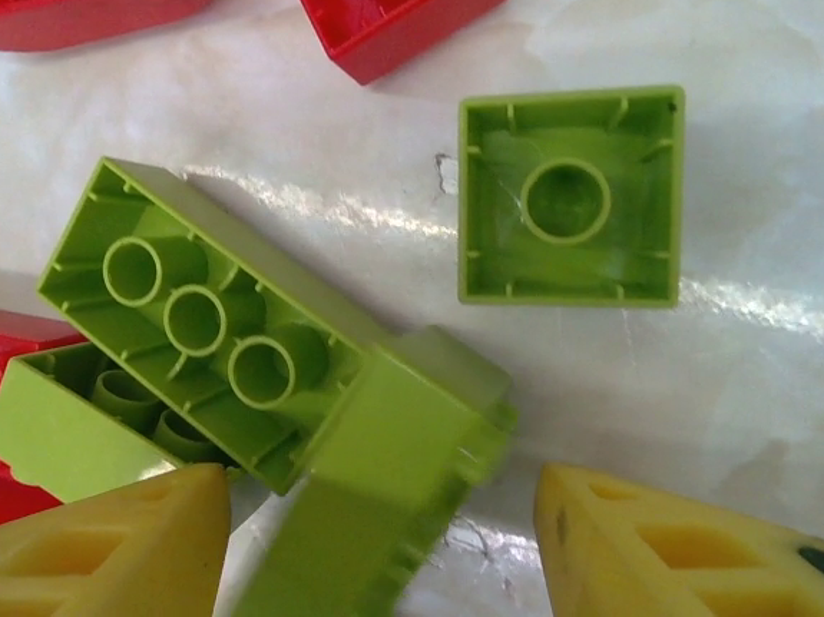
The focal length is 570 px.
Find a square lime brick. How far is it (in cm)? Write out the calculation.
Location: (569, 173)
Opposite edges: (461, 194), (681, 197)
Apparent span = √((681 - 461)² + (197 - 194)²) = 220 px
Real span ≈ 3.1 cm
Depth = focal length × real span / apparent span = 570 × 3.1 / 220 = 8.0 cm
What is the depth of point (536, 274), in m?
0.103
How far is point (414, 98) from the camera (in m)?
0.111
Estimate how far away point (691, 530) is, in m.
0.070
